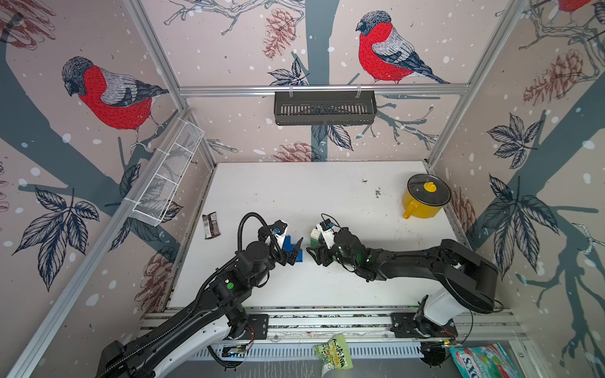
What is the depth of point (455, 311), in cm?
54.3
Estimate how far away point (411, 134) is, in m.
1.148
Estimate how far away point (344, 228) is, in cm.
71.0
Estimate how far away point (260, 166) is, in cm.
126.4
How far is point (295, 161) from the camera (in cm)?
126.9
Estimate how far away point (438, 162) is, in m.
1.228
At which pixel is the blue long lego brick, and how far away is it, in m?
(300, 259), 0.870 m
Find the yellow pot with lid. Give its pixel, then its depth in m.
(425, 195), 0.946 m
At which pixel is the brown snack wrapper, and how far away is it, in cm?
(211, 229), 96.8 cm
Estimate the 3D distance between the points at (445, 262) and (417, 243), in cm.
46.9
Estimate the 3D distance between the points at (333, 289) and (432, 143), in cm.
88.4
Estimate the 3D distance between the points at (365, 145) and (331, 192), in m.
0.323
